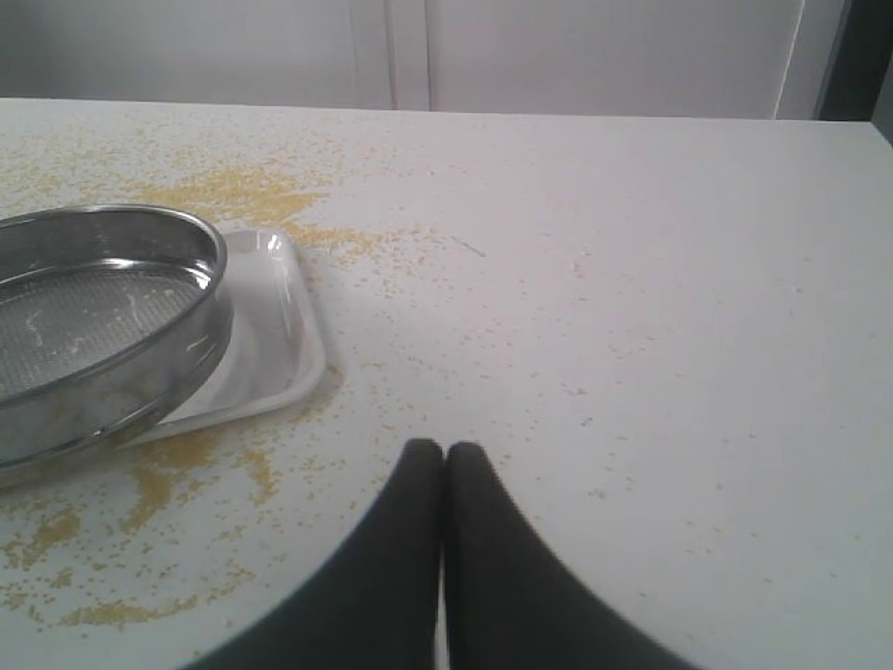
**Question:** Estimate the left/right move needed to align the gripper with the sieve. (in cm) Roughly is fine. Just the number. Positive means right.
**Answer:** -20

**Question:** The sieve: still ahead of the fingertips after they advance 50 cm in the direction they face? Answer yes or no.
**Answer:** no

**Question:** What's the spacing between the jaw tips and the white tray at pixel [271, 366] (cm)? Roughly is fine. Just the number.
**Answer:** 29

